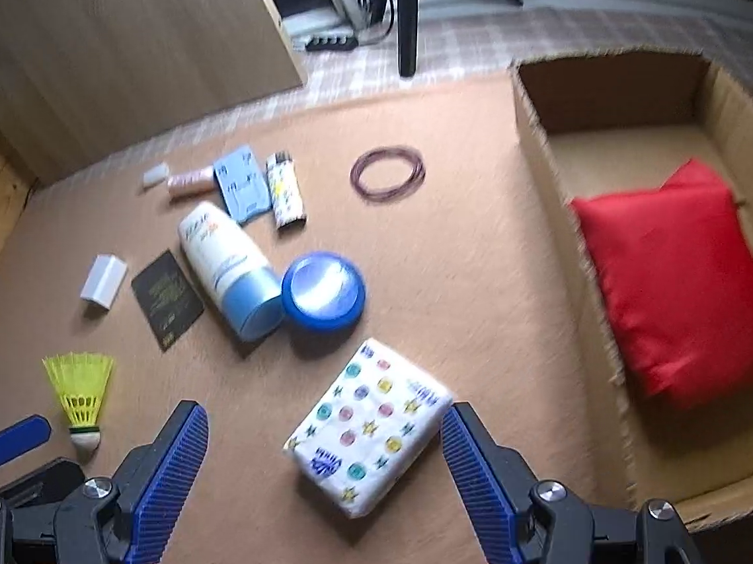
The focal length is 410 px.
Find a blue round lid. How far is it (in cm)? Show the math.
Pixel: (322, 291)
Opposite edges: (281, 291), (365, 291)
Size in the image = 365 − 281 = 84 px
Physical size ≈ 4.8 cm
Depth = focal length × physical size / size in the image = 410 × 4.8 / 84 = 23.4 cm
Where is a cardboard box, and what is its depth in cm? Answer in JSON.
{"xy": [616, 121], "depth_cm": 21.1}
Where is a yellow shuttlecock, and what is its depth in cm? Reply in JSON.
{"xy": [76, 374], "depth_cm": 27.5}
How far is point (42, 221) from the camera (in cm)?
54.4
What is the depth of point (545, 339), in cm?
19.2
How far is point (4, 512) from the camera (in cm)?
5.9
